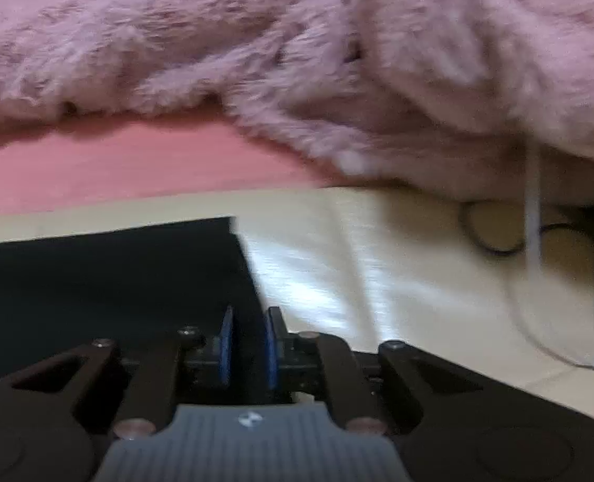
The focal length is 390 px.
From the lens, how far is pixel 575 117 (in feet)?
0.451

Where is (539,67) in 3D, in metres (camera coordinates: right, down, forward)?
(0.107, -0.072, 0.133)

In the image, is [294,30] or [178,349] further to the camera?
[294,30]

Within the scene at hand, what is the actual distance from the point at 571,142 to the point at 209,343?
175 mm

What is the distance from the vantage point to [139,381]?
0.228 feet

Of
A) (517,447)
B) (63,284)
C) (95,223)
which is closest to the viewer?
(517,447)

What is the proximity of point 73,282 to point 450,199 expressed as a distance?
0.763 feet

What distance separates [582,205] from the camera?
26.0 centimetres

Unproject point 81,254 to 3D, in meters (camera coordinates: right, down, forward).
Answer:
(-0.103, 0.007, 0.169)

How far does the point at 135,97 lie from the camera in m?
0.264

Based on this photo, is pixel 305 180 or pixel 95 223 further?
pixel 305 180

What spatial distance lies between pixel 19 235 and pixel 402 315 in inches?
9.70

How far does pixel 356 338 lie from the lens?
0.189 m

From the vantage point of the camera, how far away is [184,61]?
25.6 cm

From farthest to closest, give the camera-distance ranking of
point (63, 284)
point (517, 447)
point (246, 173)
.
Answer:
point (246, 173) → point (63, 284) → point (517, 447)

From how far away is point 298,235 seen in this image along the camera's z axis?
232 millimetres

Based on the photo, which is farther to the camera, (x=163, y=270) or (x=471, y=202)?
(x=471, y=202)

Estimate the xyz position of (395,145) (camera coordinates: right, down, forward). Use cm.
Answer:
(6.4, -6.0, 24.1)

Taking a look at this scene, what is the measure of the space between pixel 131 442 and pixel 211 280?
0.122 metres

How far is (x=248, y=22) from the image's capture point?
0.782 feet

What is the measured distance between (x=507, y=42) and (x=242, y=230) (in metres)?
0.175

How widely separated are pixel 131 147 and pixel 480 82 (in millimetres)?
239

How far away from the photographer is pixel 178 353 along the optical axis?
8.5 cm
